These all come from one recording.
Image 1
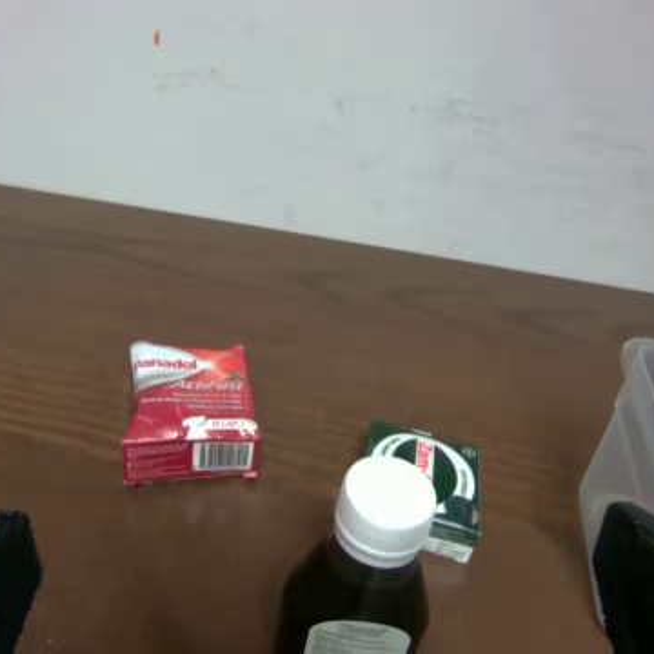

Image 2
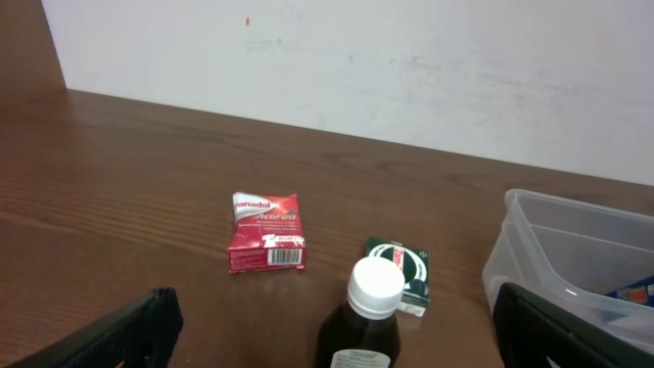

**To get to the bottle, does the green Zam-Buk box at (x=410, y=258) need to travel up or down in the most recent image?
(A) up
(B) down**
B

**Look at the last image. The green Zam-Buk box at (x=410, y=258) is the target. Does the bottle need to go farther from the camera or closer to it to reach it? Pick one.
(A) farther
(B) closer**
A

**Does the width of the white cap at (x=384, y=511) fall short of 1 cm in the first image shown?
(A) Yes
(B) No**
B

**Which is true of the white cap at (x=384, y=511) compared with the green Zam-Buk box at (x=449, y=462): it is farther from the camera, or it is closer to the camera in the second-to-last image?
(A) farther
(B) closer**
B

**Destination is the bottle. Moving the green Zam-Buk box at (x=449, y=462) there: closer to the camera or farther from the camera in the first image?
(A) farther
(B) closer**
B

